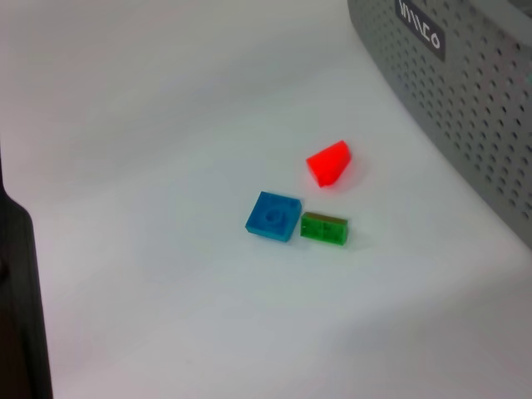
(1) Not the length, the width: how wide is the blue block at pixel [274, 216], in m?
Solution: 0.03 metres
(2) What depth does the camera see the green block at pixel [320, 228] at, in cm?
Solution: 35 centimetres
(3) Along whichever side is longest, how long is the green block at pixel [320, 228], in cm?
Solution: 3 centimetres
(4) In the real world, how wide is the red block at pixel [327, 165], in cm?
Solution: 3 centimetres
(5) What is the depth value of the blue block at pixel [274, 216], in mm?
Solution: 362 millimetres
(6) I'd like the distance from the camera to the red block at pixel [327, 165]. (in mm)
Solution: 367 millimetres
